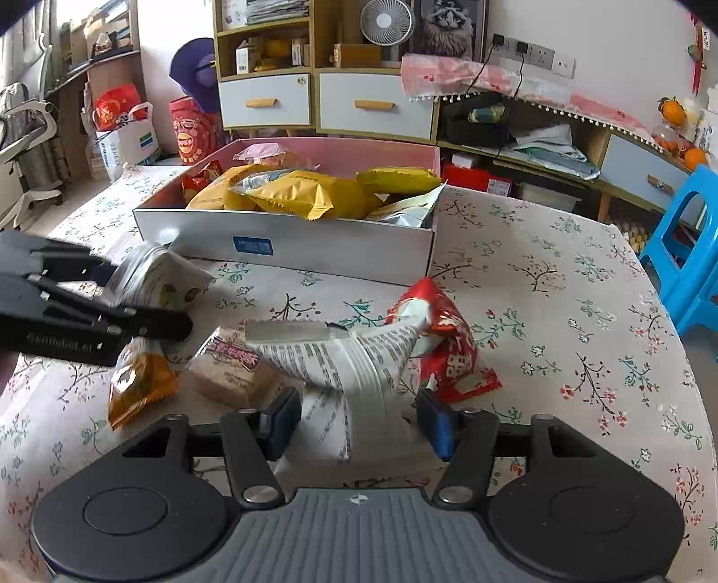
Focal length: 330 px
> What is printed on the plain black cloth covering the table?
The cloth isn't plain black; it is pale with a pattern of flowers and branches.
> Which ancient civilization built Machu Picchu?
Machu Picchu was built by the Inca in the 15th century.
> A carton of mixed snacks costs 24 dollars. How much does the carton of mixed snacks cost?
24 dollars
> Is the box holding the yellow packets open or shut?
Open
> Quick check: how far is the floral tablecloth at pixel (561, 314) from the spot at pixel (283, 140)? Round it.
~35cm
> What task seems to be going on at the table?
Wrapped snacks seem to be getting sorted or packed between the table and the open box.
